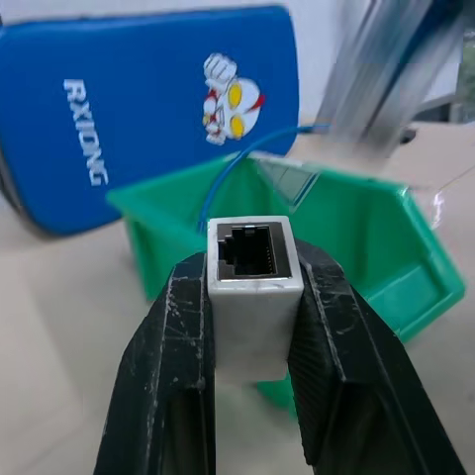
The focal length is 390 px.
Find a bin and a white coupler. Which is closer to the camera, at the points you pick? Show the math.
Bin: at (368, 247), depth: about 21.1 cm
White coupler: at (252, 282), depth: about 7.3 cm
Depths: 7.3 < 21.1
Answer: white coupler
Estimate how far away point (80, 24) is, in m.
0.324
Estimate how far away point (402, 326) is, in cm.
16.5
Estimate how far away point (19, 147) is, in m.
0.323
